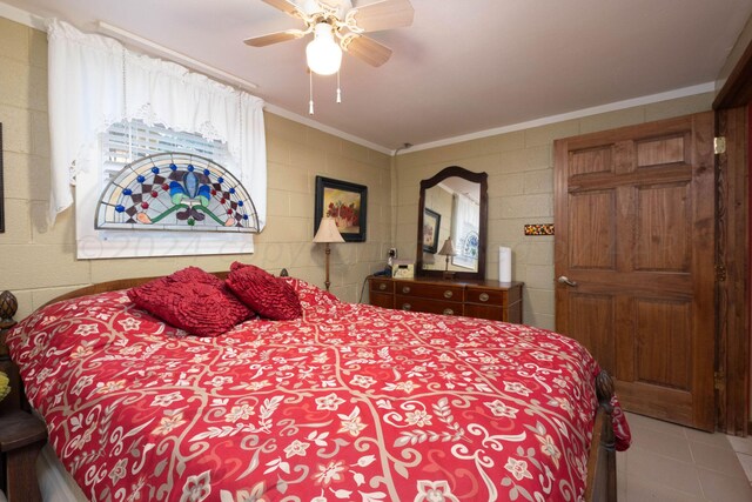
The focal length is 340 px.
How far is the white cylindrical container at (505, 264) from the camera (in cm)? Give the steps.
Opposite edges: (505, 246), (505, 283)
Actual size: about 34.1 cm
Apparent size = 283 - 246 = 37 px
Distance = focal length * actual size / apparent size = 340 * 34.1 / 37 = 313.4 cm
